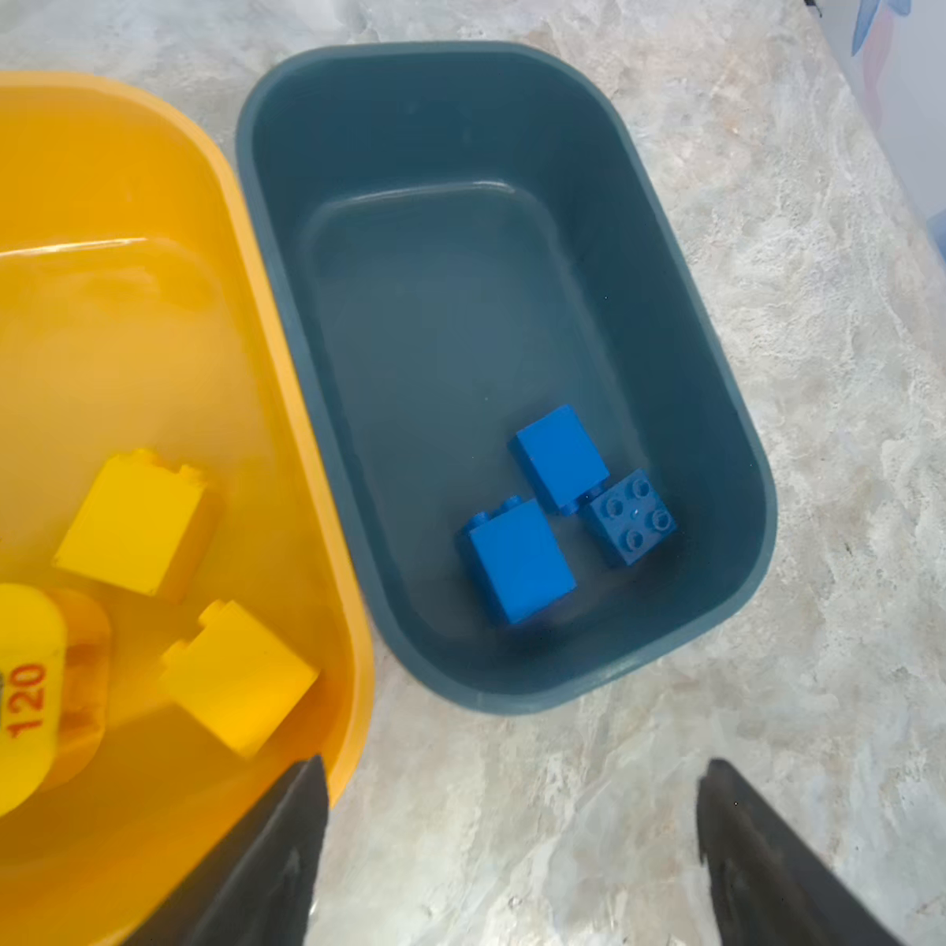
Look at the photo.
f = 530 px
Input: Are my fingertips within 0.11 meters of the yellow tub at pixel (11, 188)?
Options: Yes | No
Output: No
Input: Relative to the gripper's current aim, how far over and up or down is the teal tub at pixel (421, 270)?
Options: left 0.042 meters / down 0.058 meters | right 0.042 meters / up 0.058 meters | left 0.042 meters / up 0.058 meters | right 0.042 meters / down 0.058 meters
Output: left 0.042 meters / up 0.058 meters
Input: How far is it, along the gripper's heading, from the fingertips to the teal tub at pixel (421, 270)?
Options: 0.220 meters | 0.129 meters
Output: 0.220 meters
